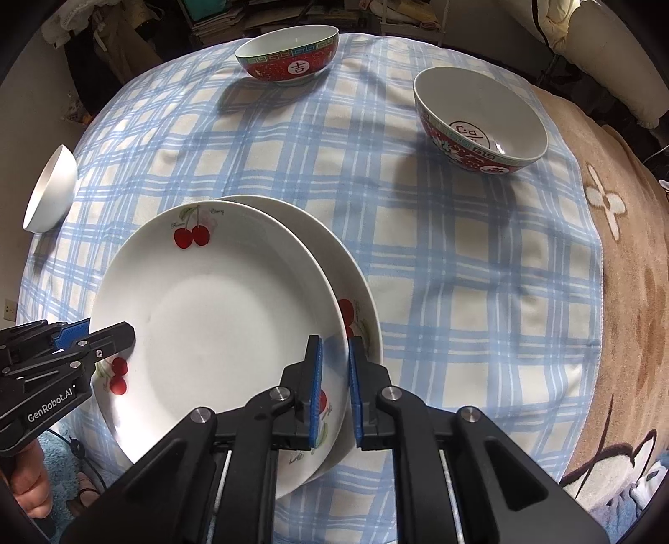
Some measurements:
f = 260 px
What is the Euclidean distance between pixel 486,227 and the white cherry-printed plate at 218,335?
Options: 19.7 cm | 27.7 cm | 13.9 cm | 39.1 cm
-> 19.7 cm
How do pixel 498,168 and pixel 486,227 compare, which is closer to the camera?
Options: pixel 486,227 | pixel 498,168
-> pixel 498,168
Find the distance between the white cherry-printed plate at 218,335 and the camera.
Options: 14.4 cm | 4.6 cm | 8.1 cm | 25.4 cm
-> 14.4 cm
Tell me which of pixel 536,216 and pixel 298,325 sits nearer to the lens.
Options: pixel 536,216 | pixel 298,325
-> pixel 298,325
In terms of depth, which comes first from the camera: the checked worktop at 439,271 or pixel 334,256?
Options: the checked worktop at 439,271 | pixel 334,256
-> pixel 334,256
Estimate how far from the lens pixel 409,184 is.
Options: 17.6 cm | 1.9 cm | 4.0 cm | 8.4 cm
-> 17.6 cm
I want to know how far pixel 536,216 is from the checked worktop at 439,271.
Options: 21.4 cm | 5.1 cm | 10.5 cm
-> 10.5 cm
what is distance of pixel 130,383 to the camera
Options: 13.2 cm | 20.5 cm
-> 13.2 cm
